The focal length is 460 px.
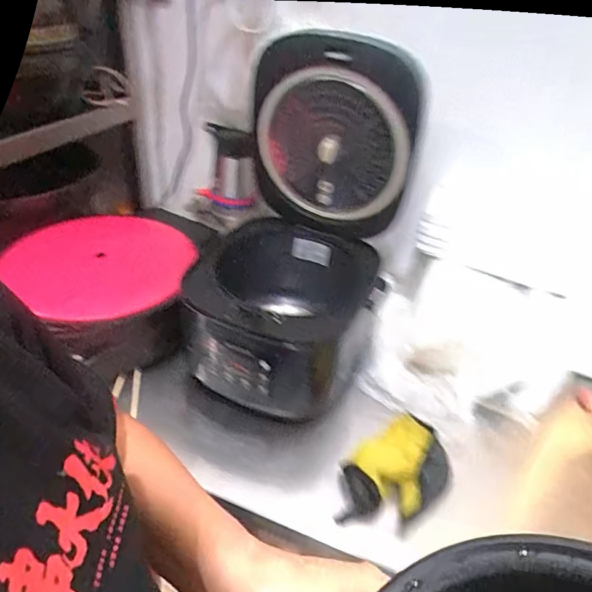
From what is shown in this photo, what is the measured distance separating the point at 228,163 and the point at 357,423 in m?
0.52

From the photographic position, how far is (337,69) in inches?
22.81

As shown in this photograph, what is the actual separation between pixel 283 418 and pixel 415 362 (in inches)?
8.80

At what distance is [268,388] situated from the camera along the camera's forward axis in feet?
1.99

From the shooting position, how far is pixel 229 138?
817 millimetres

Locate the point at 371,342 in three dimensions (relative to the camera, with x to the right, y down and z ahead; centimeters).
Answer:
(12.0, 7.4, 72.7)

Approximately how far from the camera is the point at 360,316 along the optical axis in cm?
71.1

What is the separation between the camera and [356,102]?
0.60 metres

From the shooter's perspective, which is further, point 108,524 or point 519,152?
point 519,152

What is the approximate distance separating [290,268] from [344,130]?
0.857 feet

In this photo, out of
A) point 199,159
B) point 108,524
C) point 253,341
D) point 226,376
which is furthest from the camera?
point 199,159

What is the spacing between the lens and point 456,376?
2.228 ft

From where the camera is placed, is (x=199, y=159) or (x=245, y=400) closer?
(x=245, y=400)

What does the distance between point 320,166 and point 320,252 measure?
145mm

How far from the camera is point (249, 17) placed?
738mm

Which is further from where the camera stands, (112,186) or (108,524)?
(112,186)

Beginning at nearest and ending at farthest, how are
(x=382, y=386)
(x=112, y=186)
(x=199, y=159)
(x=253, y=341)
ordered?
(x=253, y=341) → (x=382, y=386) → (x=199, y=159) → (x=112, y=186)

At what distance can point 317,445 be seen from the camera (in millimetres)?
634

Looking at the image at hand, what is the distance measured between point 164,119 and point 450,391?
2.493 feet

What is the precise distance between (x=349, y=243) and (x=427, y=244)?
0.510 feet

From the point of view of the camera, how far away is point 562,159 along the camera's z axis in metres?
0.74

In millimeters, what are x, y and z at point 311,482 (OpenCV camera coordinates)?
(21, 254, 622)

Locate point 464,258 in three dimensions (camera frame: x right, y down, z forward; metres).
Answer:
(0.295, -0.066, 0.799)
